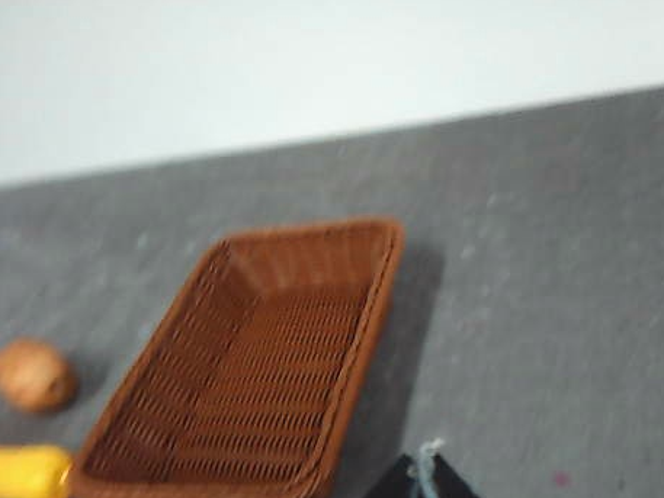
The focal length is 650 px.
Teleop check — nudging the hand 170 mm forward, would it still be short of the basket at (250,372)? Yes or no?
yes
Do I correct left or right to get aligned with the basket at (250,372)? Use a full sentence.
The side of the gripper that the basket at (250,372) is on is the left.
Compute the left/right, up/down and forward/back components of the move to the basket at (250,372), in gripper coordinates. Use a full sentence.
Measured from the fingertips in the gripper's frame, the basket at (250,372) lies 149 mm to the left, 153 mm down and 391 mm forward.
